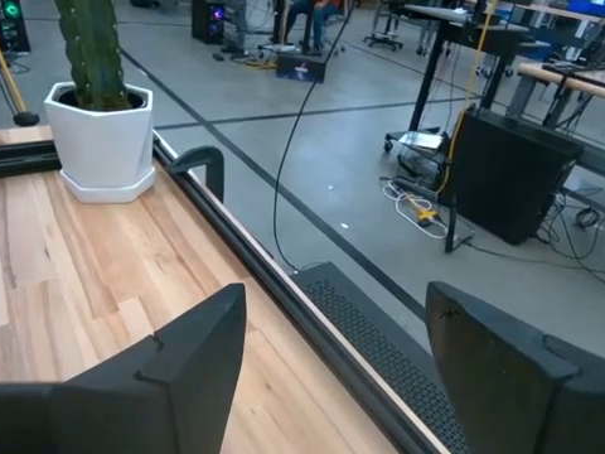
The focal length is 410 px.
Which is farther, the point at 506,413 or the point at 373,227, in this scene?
the point at 373,227

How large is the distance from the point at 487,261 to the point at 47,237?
79.61 inches

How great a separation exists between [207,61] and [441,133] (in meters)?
2.784

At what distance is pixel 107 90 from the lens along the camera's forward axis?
538 millimetres

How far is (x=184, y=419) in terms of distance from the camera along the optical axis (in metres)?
0.062

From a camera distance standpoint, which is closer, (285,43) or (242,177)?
(242,177)

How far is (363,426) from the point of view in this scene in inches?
14.41

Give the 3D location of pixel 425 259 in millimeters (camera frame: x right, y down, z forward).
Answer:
(614, 161, 2035)

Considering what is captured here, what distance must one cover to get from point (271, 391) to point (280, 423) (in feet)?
0.105

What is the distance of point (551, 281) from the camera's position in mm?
2004

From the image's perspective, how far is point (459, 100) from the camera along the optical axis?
4189mm

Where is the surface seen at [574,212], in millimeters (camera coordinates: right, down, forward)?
(1714, -92, 2555)

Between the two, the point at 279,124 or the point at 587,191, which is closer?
the point at 587,191

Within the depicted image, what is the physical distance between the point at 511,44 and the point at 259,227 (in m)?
1.728

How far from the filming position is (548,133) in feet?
6.797

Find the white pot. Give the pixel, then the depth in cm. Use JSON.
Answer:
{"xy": [102, 140], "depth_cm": 52.9}

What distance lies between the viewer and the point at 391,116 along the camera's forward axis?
377.4 cm

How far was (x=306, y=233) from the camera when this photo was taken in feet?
6.836
